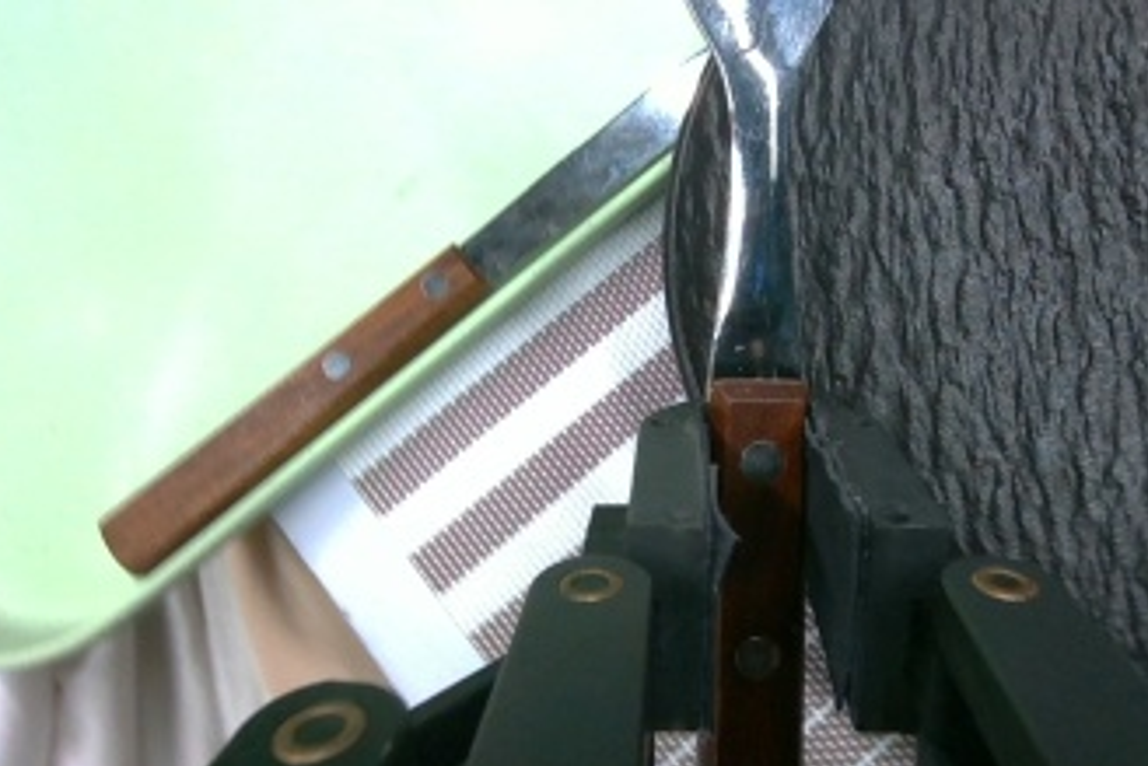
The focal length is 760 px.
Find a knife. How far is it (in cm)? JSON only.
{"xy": [222, 470], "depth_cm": 16.1}
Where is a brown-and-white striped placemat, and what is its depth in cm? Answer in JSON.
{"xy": [449, 508], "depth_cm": 17.1}
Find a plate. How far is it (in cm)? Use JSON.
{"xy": [225, 162], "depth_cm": 19.1}
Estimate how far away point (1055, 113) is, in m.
0.174
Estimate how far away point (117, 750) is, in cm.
16.3
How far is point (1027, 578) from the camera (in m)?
0.072
